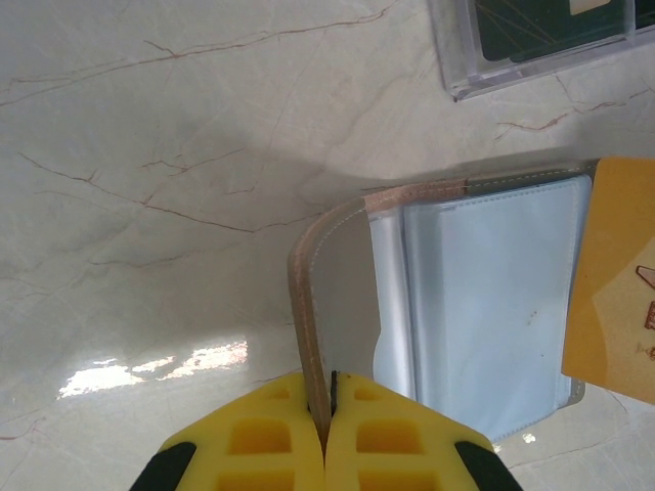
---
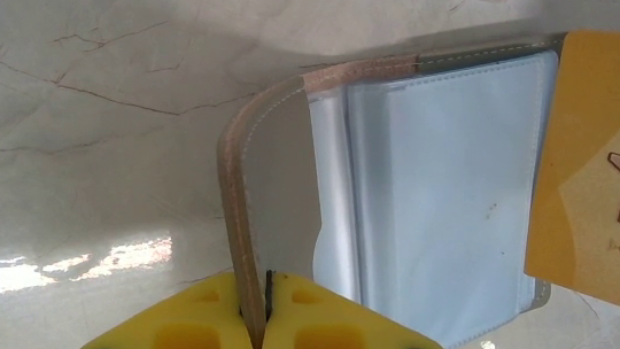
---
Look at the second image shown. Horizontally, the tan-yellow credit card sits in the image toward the right.
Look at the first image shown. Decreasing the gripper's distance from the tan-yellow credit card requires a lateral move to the right.
